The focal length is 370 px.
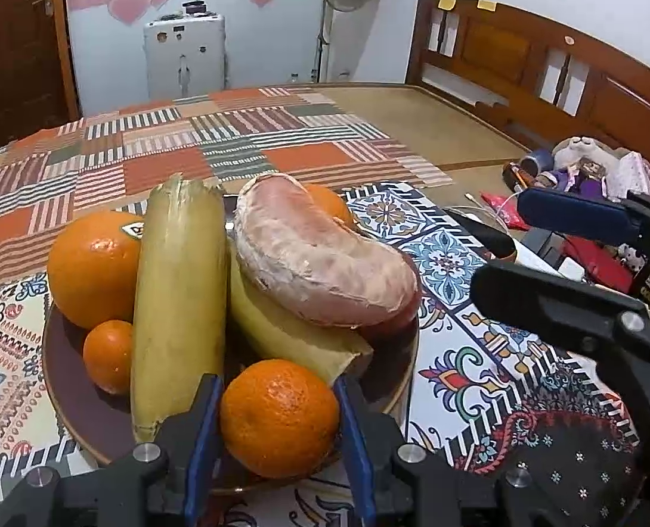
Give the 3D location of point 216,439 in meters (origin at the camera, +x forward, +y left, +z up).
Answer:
(0.091, 0.030, -0.049)

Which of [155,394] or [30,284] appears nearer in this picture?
[155,394]

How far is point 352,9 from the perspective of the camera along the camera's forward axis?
153.4cm

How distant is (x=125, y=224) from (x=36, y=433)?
11.9cm

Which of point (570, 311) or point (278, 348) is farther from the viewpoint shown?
point (278, 348)

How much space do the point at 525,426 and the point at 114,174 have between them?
813mm

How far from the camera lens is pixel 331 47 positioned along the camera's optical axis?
192.6 centimetres

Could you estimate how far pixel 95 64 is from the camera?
1437 mm

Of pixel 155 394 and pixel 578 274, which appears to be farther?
pixel 578 274

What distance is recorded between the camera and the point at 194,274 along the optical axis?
13.3cm

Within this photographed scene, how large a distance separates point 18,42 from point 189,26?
55.06 inches

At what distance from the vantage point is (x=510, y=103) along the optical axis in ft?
3.853

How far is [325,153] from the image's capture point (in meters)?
0.824

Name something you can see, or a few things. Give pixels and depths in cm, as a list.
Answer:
- long yellow-green stalk (176,312): 12.4 cm
- peeled pomelo wedge (322,271): 12.8 cm
- brown plate (66,378): 13.4 cm
- mandarin (278,417): 9.3 cm
- striped mat (185,146): 79.6 cm

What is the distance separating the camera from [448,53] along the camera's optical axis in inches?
52.75

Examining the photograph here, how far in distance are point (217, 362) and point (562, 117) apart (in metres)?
1.362

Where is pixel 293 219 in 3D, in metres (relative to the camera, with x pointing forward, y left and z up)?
(0.151, 0.013, 0.018)

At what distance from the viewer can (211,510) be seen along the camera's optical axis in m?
0.119
